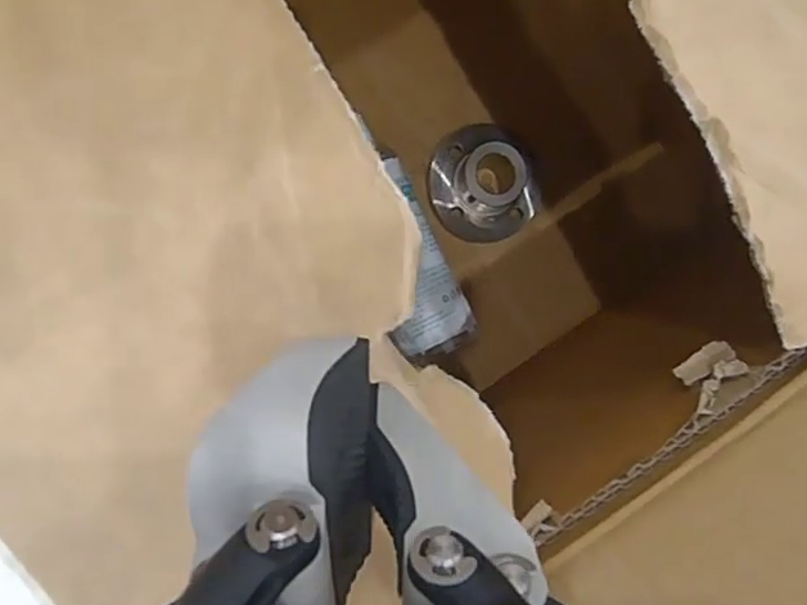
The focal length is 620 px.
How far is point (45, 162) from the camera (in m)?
0.133
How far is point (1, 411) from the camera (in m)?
0.136
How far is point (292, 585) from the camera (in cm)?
8.3
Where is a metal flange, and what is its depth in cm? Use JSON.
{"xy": [481, 181], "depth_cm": 30.9}
